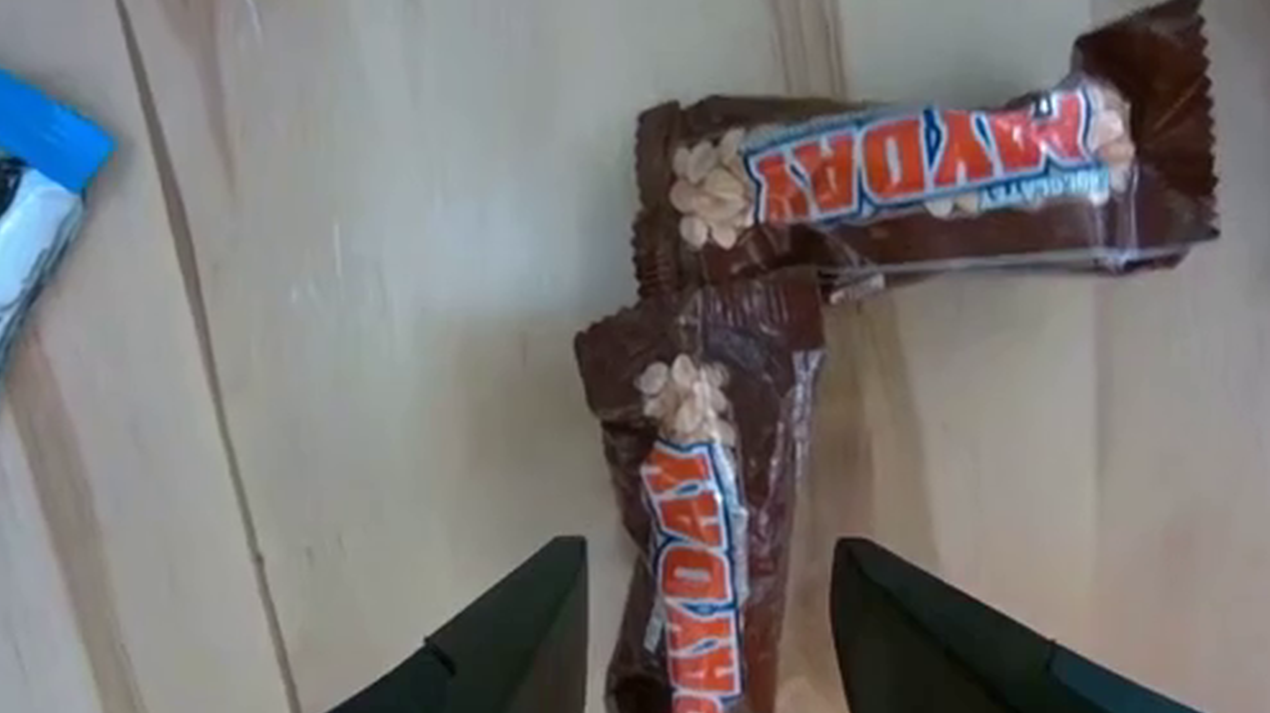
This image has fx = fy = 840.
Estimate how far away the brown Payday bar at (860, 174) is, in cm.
13.4
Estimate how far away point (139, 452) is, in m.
0.17
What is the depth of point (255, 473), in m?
0.17
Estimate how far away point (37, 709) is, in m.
0.19
